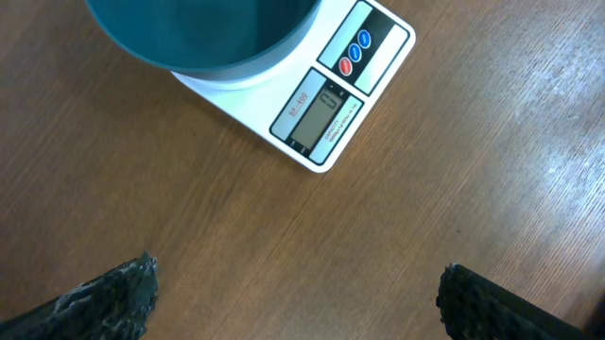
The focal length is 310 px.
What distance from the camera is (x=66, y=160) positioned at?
299 millimetres

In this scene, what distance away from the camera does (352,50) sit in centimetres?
26.5

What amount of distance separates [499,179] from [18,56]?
482 millimetres

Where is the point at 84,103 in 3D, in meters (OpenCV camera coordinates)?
(-0.217, -0.067, 0.302)

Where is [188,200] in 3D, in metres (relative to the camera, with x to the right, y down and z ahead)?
(-0.107, 0.028, 0.287)

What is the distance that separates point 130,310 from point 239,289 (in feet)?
0.684

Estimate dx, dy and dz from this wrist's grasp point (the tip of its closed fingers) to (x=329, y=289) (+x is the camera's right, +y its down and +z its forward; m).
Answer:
(0.024, 0.072, 0.177)

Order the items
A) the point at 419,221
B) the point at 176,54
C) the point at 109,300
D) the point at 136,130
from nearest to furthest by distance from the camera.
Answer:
1. the point at 109,300
2. the point at 176,54
3. the point at 419,221
4. the point at 136,130

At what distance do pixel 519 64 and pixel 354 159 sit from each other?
171mm

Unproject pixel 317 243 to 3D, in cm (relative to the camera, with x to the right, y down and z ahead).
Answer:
(1.2, 6.5, 27.6)

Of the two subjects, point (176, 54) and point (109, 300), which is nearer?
point (109, 300)

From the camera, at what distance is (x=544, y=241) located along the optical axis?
262mm

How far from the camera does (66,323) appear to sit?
0.197ft

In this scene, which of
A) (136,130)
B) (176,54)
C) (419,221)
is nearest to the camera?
(176,54)

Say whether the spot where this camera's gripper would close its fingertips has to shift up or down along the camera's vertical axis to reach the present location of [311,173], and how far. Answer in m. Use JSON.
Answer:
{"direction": "up", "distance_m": 0.031}

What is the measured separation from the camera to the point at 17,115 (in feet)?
1.004

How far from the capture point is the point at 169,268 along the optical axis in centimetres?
28.4

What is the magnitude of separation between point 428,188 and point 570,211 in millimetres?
121

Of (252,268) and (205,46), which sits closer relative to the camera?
(205,46)

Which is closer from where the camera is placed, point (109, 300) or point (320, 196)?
point (109, 300)

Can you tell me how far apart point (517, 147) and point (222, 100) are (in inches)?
10.32

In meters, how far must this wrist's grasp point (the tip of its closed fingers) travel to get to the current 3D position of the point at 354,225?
0.186

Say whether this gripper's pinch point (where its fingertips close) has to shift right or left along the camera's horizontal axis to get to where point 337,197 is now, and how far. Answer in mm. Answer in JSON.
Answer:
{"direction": "right", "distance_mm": 31}

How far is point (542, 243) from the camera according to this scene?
0.262m

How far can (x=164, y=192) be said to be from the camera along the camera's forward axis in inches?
11.38

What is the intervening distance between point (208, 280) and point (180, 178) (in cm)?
9.9

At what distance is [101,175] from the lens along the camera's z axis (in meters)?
0.295
